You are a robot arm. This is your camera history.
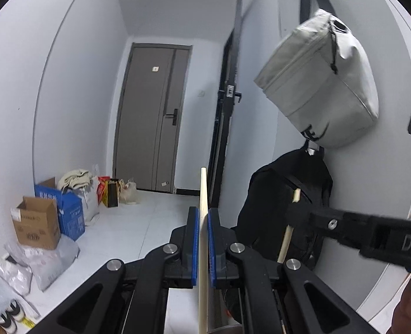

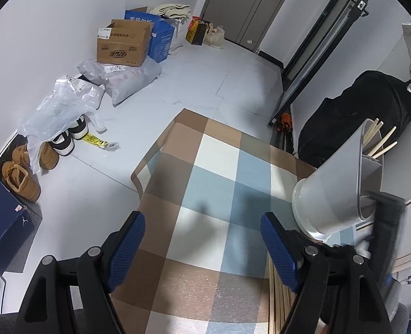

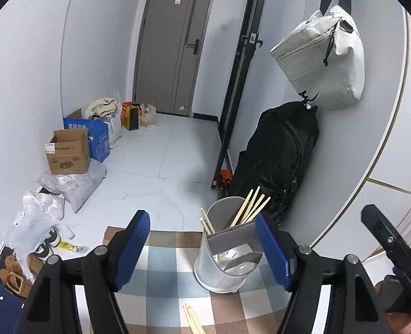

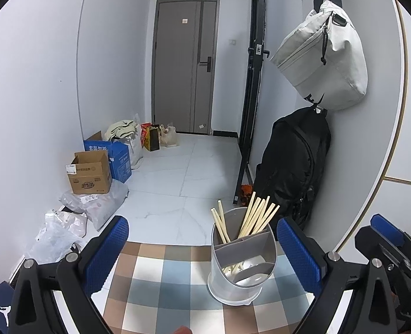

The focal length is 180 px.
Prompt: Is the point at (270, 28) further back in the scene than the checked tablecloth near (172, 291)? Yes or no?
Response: Yes

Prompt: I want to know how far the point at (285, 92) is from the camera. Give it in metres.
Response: Estimated at 0.817 m.

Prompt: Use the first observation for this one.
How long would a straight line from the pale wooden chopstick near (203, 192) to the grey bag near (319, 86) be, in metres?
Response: It's about 0.244 m.

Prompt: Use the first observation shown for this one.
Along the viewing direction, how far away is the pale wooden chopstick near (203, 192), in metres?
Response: The pale wooden chopstick near (203, 192) sits about 0.142 m away.

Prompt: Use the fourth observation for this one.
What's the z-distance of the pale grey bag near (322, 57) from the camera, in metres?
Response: 0.237 m, roughly.

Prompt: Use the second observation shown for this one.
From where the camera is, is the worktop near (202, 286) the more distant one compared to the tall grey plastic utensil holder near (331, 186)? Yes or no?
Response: No

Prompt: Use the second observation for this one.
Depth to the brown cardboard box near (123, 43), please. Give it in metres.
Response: Around 0.673 m.

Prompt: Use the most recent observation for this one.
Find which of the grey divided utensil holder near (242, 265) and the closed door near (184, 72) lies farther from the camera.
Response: The closed door is further away.

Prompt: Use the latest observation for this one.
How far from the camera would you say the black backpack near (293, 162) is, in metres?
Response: It's roughly 0.435 m from the lens.

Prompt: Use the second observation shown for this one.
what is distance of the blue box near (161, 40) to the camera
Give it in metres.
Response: Approximately 0.927 m.

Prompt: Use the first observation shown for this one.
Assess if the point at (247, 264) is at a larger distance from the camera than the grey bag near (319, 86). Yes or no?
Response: No

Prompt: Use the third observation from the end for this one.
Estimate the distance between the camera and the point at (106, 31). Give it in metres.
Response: About 0.598 m from the camera.

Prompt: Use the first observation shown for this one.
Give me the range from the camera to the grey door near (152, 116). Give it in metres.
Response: 2.232 m from the camera.

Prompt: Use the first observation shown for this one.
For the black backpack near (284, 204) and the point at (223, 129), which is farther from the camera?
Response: The point at (223, 129), I'd say.

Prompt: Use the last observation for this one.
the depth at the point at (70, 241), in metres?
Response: I'd say 0.639 m.

